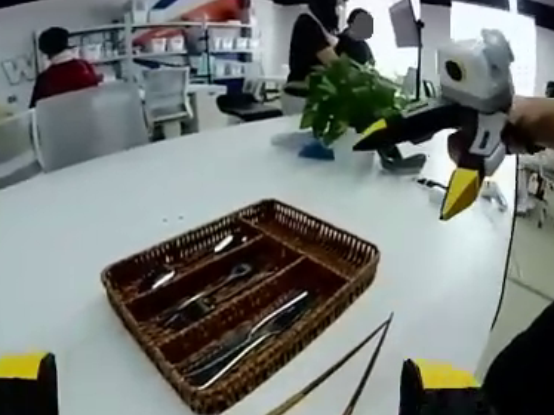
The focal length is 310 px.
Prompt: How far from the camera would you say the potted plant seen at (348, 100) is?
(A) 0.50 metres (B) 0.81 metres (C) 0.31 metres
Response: (B)

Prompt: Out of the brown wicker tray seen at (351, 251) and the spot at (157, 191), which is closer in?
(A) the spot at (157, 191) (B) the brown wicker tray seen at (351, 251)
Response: (B)

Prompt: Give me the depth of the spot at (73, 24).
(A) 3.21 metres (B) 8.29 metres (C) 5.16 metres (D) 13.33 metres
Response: (A)

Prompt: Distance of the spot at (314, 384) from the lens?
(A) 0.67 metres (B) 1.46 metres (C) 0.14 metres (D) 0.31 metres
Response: (D)

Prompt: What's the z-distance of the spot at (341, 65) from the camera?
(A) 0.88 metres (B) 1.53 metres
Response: (A)

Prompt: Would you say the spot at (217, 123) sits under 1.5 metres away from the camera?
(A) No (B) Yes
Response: (A)

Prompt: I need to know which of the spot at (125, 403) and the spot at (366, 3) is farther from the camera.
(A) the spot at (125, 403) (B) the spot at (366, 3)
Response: (B)

